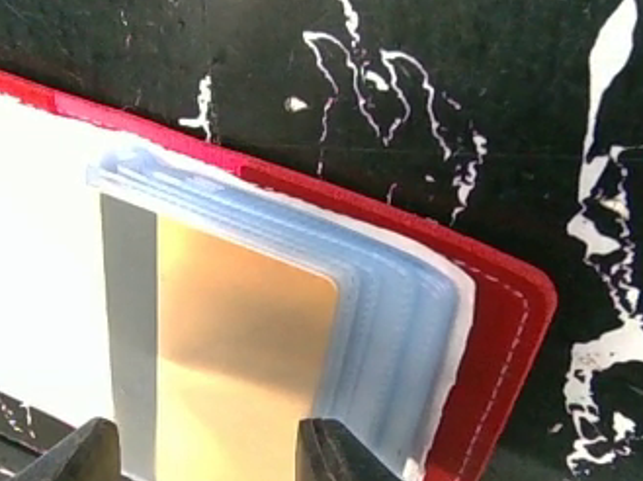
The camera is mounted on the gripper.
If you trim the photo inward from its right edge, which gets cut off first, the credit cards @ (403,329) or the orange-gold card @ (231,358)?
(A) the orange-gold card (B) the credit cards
B
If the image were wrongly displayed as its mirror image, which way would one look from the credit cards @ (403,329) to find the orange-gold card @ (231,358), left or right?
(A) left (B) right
B
